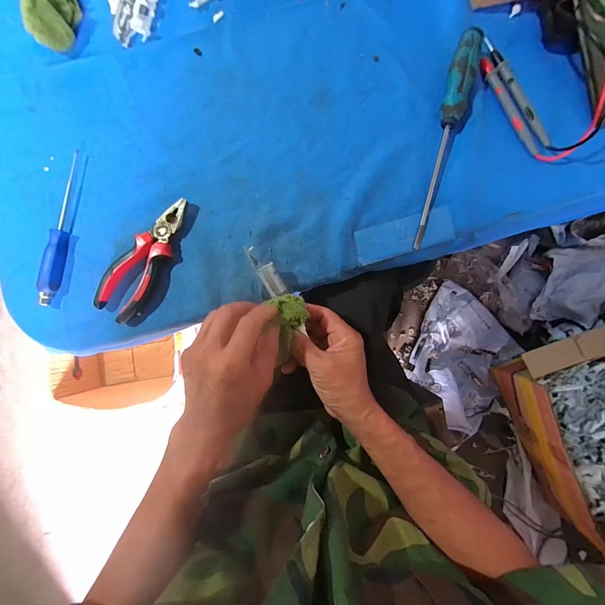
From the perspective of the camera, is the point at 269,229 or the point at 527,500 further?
the point at 527,500

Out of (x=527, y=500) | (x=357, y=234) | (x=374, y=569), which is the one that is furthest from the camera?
(x=527, y=500)

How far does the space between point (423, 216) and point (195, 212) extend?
274mm

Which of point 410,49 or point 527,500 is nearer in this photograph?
point 410,49

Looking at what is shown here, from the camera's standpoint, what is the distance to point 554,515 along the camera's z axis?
2.706 ft

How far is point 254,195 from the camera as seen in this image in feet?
1.200

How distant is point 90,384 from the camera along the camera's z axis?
94.8 cm

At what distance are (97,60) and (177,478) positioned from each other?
20.54 inches

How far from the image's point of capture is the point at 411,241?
0.348 metres

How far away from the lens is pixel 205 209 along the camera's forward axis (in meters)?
0.368

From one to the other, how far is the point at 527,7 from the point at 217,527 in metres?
0.711

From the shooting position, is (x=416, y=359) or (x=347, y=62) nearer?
(x=347, y=62)

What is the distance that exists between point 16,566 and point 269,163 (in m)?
1.564

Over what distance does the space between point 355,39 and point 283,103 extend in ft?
0.406

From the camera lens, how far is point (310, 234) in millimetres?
355

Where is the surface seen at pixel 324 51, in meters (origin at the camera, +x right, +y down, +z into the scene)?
(0.028, -0.316, 0.375)

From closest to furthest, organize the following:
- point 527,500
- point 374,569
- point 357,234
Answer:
point 374,569 < point 357,234 < point 527,500

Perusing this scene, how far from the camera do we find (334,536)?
243 millimetres

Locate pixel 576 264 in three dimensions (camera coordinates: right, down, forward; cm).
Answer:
(70.9, -9.8, 76.9)

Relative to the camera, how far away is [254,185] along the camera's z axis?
36.6 centimetres

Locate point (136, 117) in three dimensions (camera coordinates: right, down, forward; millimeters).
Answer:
(-213, -238, 382)

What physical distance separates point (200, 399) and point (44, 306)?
9.68 inches

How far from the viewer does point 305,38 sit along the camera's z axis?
37.6 cm
